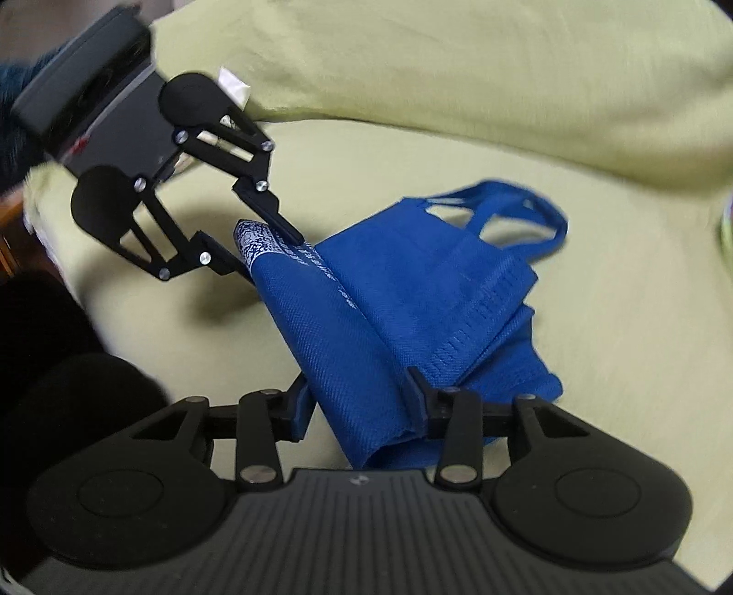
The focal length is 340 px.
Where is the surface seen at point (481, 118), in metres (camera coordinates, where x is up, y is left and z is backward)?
(0.270, -0.192, -0.454)

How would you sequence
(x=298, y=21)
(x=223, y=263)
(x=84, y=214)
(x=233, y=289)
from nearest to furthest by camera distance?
(x=84, y=214)
(x=223, y=263)
(x=233, y=289)
(x=298, y=21)

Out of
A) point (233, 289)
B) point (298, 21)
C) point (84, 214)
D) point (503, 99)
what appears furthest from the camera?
point (298, 21)

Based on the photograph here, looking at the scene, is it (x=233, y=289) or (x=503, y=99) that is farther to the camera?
(x=503, y=99)

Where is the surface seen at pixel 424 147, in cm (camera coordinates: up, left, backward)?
(22.3, -10.3, -48.2)

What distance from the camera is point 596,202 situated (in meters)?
0.335

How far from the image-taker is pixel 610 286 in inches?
8.87

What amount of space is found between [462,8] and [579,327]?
46.5cm

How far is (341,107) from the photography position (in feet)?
1.955

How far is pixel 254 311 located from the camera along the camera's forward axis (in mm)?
236

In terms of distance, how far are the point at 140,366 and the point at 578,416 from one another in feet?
0.953

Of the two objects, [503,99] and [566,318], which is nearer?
[566,318]

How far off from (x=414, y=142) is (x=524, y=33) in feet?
0.832

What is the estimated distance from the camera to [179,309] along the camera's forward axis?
0.815ft

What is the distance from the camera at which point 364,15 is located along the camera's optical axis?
1.435 ft

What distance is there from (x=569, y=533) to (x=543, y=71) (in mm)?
514

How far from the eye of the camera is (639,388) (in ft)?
0.520

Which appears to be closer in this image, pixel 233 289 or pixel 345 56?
pixel 233 289

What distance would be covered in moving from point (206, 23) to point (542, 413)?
1018mm

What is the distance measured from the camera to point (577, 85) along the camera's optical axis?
0.327 meters

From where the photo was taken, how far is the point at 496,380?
6.49 inches

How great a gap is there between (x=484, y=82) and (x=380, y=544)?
1.770 feet

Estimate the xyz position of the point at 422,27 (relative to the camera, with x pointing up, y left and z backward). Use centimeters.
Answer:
(41.0, -10.1, -40.3)
